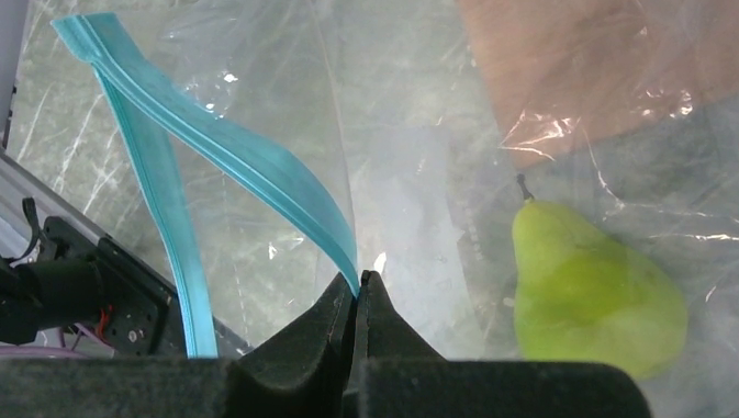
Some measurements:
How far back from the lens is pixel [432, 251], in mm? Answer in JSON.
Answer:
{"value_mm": 300}
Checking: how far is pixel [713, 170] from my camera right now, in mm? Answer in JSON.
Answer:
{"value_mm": 225}
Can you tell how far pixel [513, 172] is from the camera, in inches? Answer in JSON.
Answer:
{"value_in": 10.8}
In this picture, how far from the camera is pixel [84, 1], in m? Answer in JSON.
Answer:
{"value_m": 0.479}
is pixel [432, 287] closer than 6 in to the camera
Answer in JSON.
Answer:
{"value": false}
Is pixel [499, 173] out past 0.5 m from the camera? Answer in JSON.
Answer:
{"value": false}
